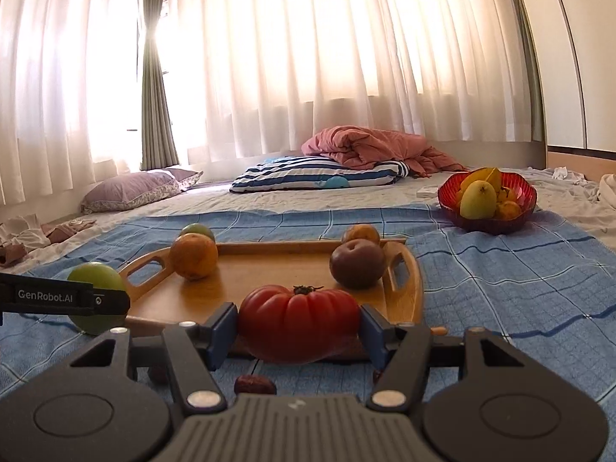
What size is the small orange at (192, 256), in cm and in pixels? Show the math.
Physical size ≈ 6.4 cm
Opposite edges: (169, 256), (218, 256)
Size in pixels = 218 - 169 = 49 px
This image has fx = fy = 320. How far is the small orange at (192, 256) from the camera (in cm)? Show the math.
Distance from the camera = focal length × physical size / size in pixels = 320 × 6.4 / 49 = 41.8 cm
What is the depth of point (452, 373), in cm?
17.8
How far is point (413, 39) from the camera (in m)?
1.423
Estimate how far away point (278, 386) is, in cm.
21.3
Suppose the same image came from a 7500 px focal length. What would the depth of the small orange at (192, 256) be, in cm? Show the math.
Distance from the camera = focal length × physical size / size in pixels = 7500 × 6.4 / 49 = 979.6 cm
